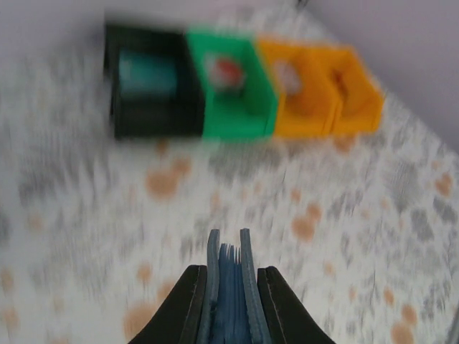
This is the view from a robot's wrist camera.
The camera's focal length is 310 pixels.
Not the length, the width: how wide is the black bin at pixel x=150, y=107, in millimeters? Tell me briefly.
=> Something like 118 millimetres.
